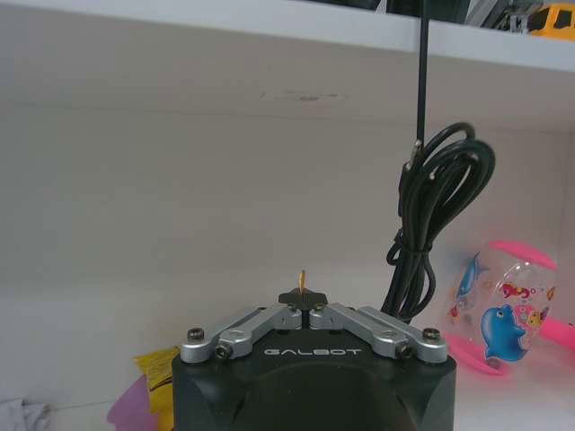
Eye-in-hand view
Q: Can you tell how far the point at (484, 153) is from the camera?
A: 15.1 cm
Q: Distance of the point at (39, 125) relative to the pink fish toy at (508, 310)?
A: 56.4 cm
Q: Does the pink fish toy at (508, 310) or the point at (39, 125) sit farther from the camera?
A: the pink fish toy at (508, 310)
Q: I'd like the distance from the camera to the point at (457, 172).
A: 16.0 cm
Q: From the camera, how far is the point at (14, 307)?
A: 36.4 cm
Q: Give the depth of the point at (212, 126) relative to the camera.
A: 39.3 cm
